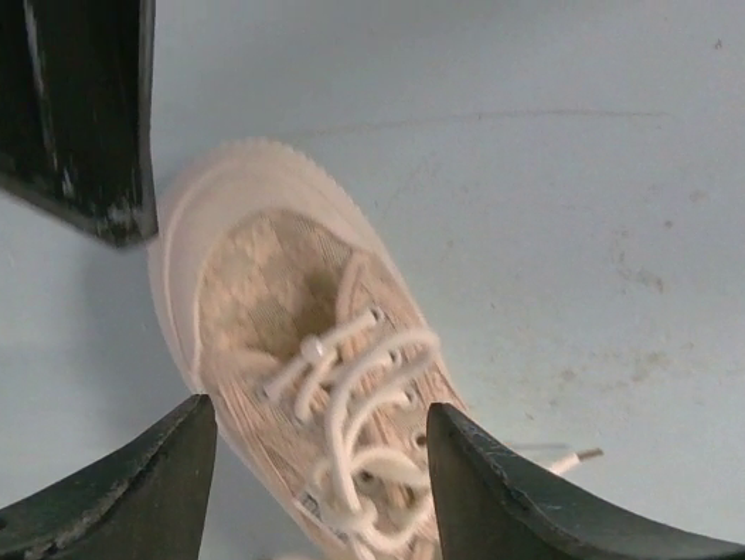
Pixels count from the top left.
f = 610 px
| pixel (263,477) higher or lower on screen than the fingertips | lower |
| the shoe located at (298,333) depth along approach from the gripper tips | 72 mm |
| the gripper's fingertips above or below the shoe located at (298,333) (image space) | below |
